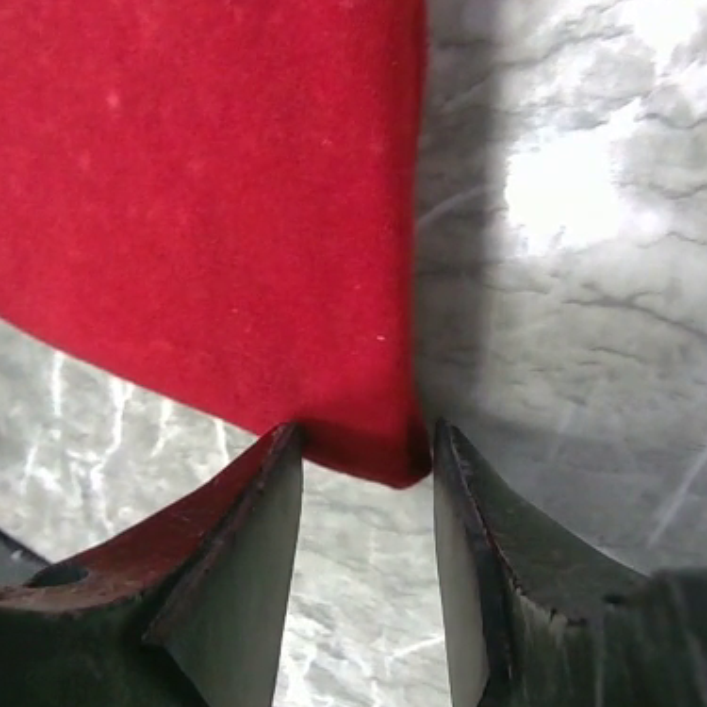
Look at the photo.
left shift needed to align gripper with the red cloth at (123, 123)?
Yes.
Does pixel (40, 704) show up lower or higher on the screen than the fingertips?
Lower.
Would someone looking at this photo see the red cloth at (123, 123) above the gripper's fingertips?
Yes.
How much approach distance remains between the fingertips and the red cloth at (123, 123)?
1.7 in.
